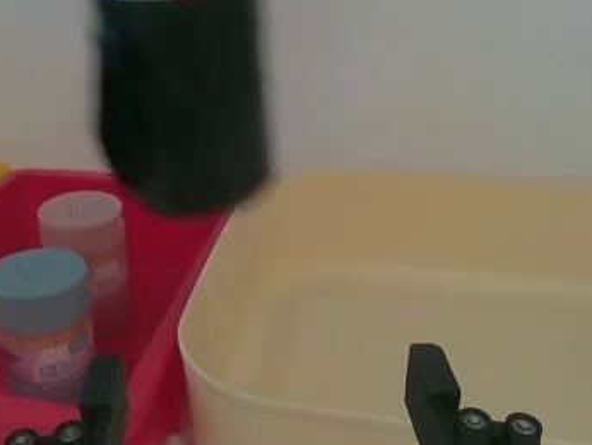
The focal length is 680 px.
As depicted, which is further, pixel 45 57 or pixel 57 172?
pixel 45 57

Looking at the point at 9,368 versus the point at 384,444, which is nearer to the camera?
the point at 384,444

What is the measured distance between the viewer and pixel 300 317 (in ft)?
1.467

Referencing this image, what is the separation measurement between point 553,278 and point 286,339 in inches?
7.77

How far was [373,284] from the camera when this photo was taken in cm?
48.8

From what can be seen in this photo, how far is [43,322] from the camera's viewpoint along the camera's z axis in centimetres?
30.9

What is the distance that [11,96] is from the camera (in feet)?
1.788

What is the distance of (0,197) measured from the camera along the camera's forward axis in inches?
17.80

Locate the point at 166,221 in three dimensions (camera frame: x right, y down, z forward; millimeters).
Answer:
(-91, -1, 470)

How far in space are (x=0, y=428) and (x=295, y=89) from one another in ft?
1.113

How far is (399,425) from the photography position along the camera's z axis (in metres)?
0.249

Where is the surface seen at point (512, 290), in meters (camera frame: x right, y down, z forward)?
(0.150, 0.047, 0.485)

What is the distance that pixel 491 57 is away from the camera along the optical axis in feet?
1.600

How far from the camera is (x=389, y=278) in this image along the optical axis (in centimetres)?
49.2

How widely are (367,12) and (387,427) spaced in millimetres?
325

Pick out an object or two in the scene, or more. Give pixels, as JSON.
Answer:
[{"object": "garbage bag", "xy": [171, 12]}]

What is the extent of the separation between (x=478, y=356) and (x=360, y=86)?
212 mm

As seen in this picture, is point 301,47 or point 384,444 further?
point 301,47
